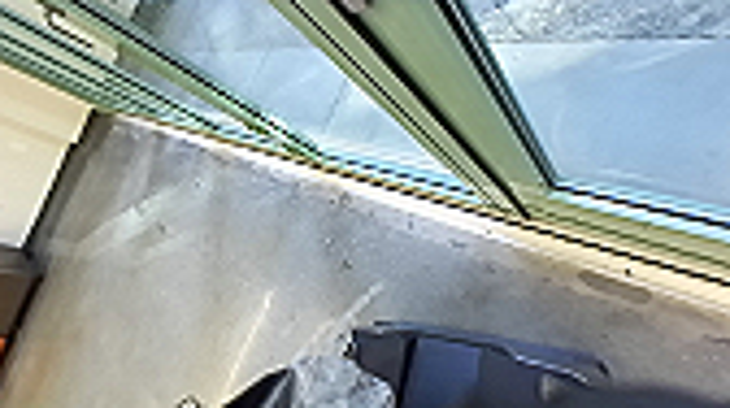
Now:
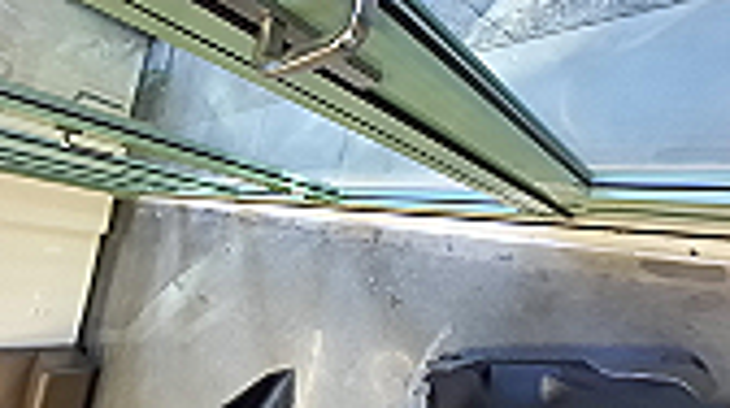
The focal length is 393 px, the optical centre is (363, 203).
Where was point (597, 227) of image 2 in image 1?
[550, 233]
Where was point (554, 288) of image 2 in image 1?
[496, 281]
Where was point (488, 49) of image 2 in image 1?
[496, 42]
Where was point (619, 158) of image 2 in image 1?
[587, 173]
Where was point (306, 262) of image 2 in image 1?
[270, 212]
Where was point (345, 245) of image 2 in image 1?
[312, 203]
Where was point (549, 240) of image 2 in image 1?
[504, 237]
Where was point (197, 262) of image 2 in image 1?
[163, 191]
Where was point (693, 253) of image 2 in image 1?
[627, 273]
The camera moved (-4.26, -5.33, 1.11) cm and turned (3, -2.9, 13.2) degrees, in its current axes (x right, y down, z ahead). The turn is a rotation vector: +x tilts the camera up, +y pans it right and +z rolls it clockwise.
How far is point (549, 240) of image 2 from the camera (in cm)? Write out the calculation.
In image 1: (504, 237)
Lens distortion: small
Without the rotation = (504, 237) rotated by (-3, 2.9, -13.2) degrees = (534, 222)
Disparity in y = 222 - 240 = -18 px
Pixels from centre = 222 - 203 = 19 px
Depth = (focal length * move down - pixels from centre * move ahead) / disparity = (393 * (-5.33) - 19 * 1.11) / (-18) = (-2094.69 - 21.09) / (-18) = -2115.78 / (-18) = 117.5 cm
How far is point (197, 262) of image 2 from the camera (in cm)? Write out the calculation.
In image 1: (163, 191)
Lens distortion: small
Without the rotation = (163, 191) rotated by (-3, 2.9, -13.2) degrees = (192, 254)
Disparity in y = 254 - 262 = -8 px, too small to triangulate
Depth ≈ 265.7 cm
